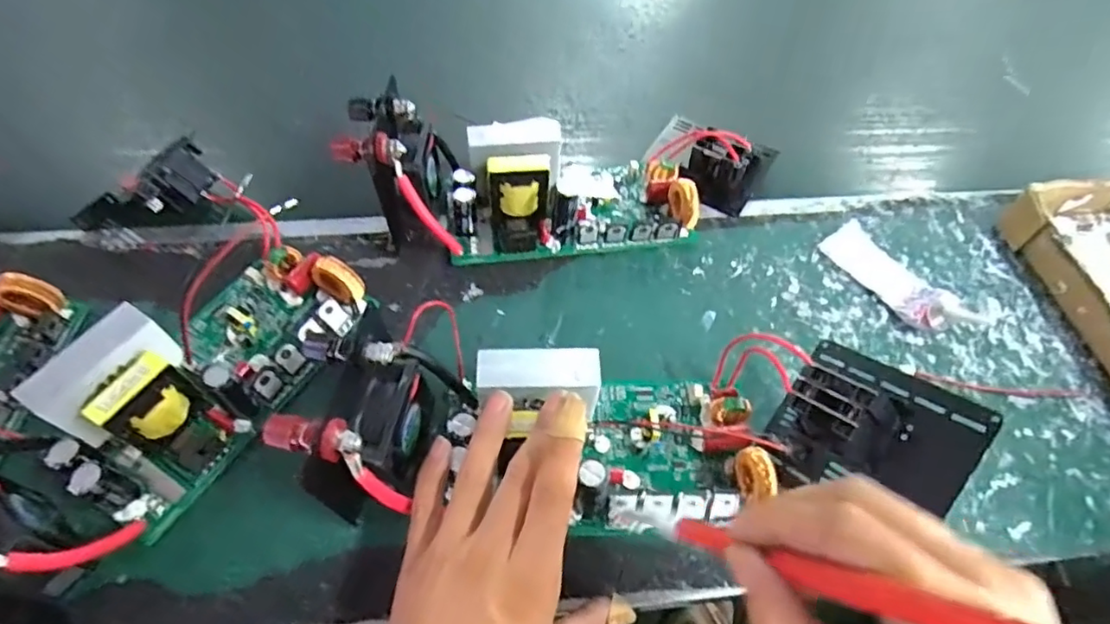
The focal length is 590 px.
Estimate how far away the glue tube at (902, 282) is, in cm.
42.9
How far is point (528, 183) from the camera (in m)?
0.40
